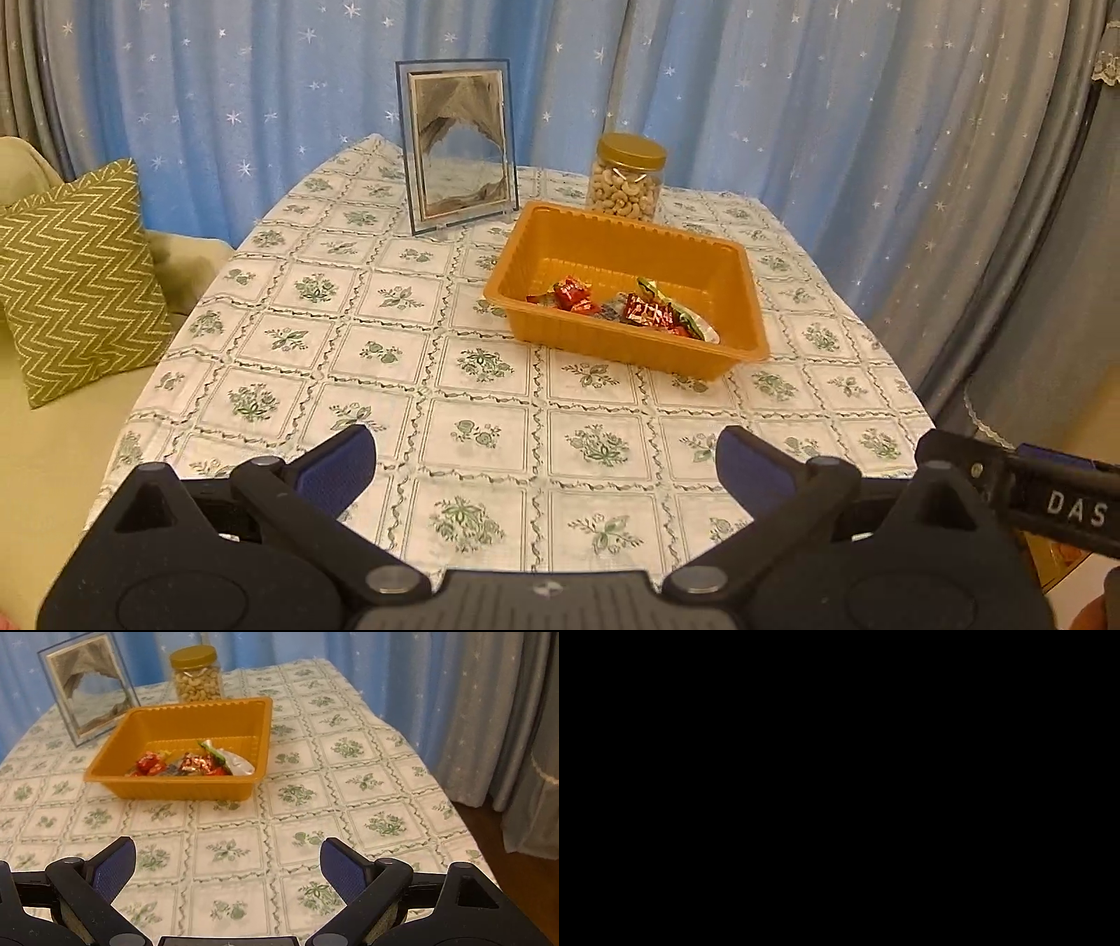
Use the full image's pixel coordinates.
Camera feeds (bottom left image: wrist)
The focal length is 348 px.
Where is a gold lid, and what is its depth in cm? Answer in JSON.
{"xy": [193, 657], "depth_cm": 64.7}
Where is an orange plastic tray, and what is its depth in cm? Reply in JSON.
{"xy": [118, 759], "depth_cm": 57.0}
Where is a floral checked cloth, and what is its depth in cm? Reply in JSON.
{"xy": [345, 782], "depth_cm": 48.6}
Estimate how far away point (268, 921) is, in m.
0.33
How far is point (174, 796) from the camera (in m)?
0.51
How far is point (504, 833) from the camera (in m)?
1.13
